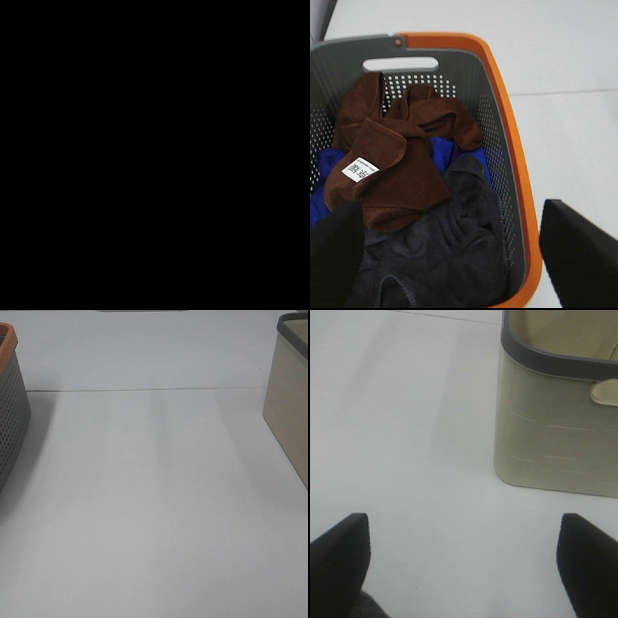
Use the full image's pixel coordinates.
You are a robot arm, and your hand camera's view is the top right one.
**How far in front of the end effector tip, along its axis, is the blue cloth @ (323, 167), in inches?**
about 11.4 inches

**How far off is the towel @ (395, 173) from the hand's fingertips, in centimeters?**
about 26.3 centimeters

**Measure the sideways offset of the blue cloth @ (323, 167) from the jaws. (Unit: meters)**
left 0.168 meters

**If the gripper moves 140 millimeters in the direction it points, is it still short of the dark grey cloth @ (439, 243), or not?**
yep

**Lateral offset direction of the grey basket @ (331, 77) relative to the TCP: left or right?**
left

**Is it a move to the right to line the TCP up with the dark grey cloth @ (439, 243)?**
nope

